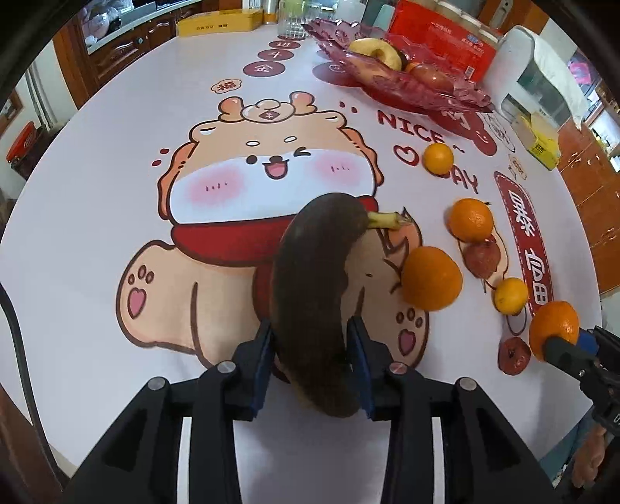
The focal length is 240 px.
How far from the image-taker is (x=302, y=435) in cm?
10.9

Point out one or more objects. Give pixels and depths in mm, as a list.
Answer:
- blackened overripe banana [310,279]: 97 mm

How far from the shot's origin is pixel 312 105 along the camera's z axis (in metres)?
0.21

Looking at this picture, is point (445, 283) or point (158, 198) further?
point (158, 198)

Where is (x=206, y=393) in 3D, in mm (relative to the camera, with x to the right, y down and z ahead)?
(-33, 42, 64)

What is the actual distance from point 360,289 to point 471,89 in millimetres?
354

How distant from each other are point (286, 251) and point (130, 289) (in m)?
0.11

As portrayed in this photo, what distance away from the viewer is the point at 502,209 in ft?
0.68

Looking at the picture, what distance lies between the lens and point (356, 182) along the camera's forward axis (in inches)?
6.90

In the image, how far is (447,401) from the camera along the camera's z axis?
2.41 inches

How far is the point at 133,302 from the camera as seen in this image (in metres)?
0.12

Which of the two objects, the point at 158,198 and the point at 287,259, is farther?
the point at 158,198

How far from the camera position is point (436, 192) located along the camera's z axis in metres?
0.19

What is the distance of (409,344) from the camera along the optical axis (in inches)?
5.38

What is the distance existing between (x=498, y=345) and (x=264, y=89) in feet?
1.12

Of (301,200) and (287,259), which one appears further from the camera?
(301,200)

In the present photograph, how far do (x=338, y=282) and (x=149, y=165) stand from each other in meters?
0.18

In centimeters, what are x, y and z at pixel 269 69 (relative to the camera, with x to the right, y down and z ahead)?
(-5.1, -25.4, 23.3)
